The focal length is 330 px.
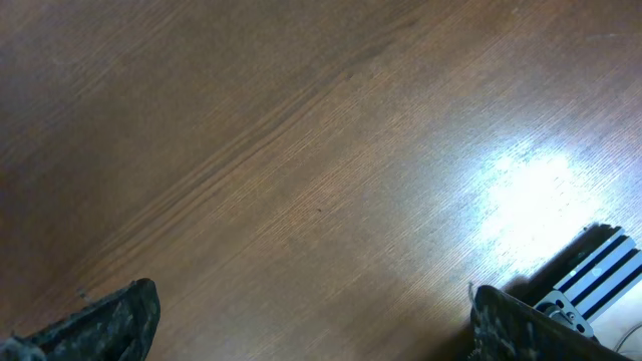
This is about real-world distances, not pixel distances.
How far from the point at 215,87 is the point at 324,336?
30.6 cm

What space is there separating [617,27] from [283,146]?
1.347ft

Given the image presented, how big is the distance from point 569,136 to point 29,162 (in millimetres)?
615

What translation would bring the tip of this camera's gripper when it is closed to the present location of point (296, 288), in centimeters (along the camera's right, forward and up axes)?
(-2.4, 27.2, -8.8)

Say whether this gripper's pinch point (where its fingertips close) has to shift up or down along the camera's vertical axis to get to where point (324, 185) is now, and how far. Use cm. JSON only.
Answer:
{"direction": "up", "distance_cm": 2.9}

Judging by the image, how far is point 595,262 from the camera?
35.9 centimetres

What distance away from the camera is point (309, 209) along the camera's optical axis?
0.367 meters

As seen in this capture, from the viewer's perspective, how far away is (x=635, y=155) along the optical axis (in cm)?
37.7

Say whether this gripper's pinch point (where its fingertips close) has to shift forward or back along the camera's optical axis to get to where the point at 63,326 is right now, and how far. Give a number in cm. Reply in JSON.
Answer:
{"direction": "back", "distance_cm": 3.0}

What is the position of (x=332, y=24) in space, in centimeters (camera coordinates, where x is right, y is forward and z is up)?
(1.6, 36.6, 17.5)

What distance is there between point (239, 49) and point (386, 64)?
167 mm

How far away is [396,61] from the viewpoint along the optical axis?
368mm

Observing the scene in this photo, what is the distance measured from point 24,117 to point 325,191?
13.57 inches

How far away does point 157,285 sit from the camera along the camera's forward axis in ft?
1.192

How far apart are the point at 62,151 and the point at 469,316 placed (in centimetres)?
49.8

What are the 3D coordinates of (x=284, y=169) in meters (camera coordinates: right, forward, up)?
(-0.038, 0.365, 0.011)

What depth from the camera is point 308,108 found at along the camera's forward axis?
365 millimetres

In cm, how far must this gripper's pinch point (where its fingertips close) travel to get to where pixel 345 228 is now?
27.6

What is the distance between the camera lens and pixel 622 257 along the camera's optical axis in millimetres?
360

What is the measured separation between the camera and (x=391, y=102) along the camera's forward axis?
368 millimetres

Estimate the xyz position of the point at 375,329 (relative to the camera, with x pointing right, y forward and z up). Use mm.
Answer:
(66, 370, -171)

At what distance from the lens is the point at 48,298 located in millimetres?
360
